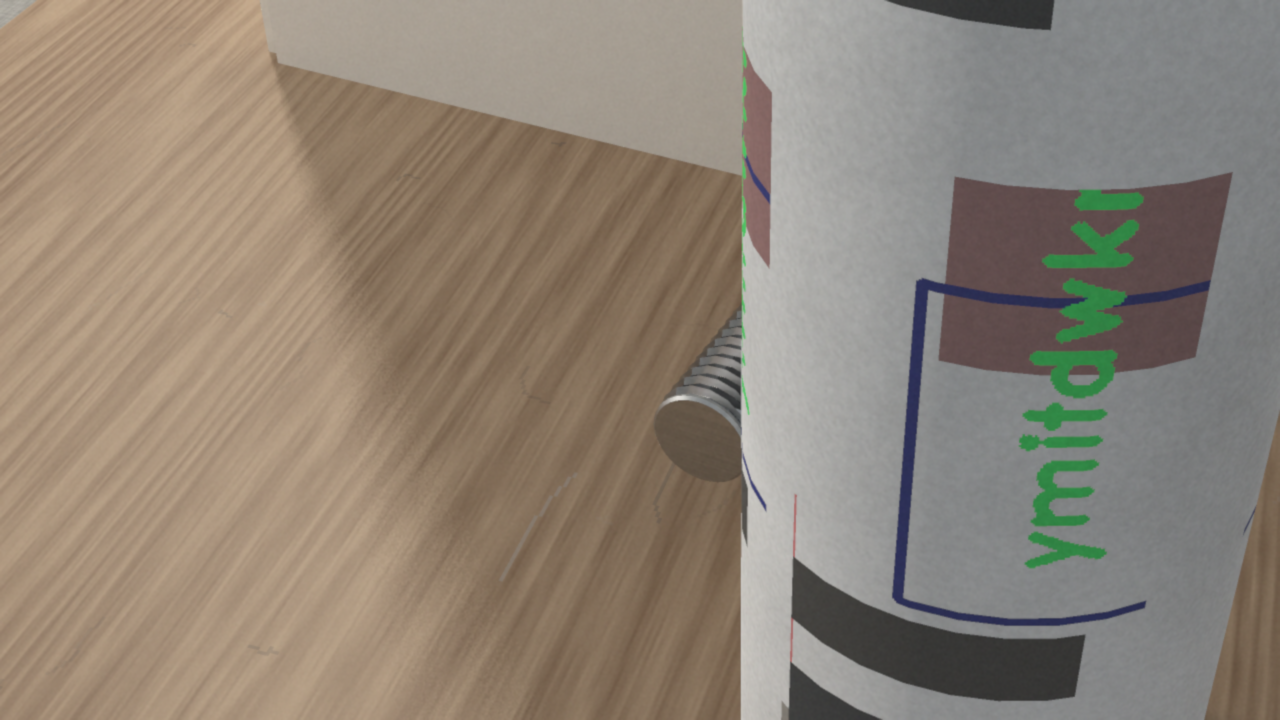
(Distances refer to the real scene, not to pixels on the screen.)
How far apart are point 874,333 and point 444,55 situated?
0.756 feet

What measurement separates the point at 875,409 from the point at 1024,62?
37 mm

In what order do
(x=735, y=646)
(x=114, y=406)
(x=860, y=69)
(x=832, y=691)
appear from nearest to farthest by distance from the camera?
(x=860, y=69) < (x=832, y=691) < (x=735, y=646) < (x=114, y=406)

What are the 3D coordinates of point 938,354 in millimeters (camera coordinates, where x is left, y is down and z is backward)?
(-25, 0, -149)

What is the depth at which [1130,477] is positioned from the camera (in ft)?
0.508

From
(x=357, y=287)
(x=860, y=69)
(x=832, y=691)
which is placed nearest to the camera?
(x=860, y=69)

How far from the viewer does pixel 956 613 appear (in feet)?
0.544

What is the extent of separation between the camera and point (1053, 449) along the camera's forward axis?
0.152 m

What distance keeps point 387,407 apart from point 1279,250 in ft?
0.577

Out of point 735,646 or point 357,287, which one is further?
point 357,287

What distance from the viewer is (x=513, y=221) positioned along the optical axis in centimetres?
33.7

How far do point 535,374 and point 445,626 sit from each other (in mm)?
59

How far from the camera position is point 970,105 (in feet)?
0.439

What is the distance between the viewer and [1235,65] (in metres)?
0.131

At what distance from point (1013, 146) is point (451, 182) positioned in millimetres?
224

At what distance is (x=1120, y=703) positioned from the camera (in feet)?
0.573

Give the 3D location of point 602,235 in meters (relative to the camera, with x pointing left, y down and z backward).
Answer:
(0.007, -0.023, -0.332)

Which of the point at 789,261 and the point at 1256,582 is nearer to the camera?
the point at 789,261

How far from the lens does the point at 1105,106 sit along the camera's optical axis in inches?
5.17

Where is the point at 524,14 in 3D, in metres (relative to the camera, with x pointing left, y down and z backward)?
(0.023, -0.068, -0.349)

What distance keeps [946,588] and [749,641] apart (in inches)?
1.47

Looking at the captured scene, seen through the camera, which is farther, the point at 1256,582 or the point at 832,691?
the point at 1256,582

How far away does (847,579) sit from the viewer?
171 mm
